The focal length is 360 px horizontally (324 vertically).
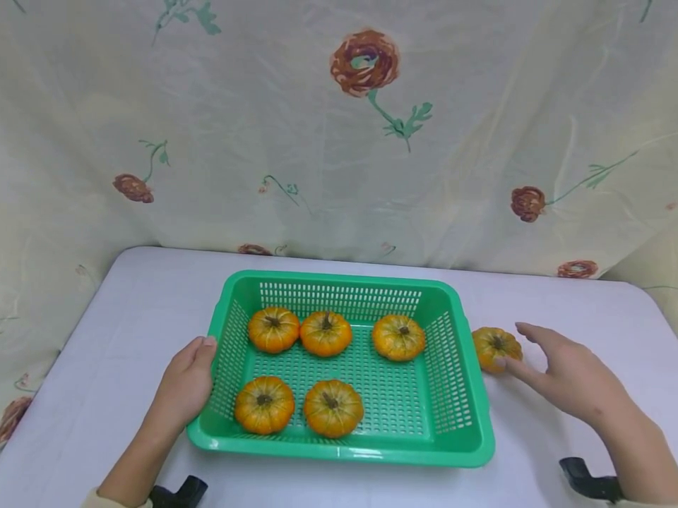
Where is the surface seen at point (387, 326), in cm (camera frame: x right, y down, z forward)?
(7.2, 12.3, 55.4)

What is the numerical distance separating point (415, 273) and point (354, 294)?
5.74 inches

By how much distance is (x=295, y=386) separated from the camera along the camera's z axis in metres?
0.53

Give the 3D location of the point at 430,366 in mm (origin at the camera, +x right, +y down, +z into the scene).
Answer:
(133, 184, 542)

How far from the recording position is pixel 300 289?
61.8 cm

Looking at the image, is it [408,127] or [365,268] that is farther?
[365,268]

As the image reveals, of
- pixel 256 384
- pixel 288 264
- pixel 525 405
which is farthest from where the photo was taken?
pixel 288 264

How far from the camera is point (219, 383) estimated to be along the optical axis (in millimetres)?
459

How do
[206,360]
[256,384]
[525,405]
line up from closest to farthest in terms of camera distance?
[206,360] < [256,384] < [525,405]

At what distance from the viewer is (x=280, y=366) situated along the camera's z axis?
547mm

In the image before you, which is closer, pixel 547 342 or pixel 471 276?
pixel 547 342

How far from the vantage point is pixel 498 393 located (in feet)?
1.79

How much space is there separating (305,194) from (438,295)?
0.883ft

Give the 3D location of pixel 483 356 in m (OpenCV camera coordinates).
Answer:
(0.210, 0.165, 0.543)

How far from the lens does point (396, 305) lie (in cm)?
61.0

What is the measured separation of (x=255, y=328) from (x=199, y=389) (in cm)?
15.5

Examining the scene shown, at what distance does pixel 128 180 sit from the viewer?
52.2 cm

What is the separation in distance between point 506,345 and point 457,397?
141mm

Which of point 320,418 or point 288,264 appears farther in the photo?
point 288,264

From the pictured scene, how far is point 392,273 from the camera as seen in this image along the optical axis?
0.70 m

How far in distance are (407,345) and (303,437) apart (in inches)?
7.90

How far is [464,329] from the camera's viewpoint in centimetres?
50.6

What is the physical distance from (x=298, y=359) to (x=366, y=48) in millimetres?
463
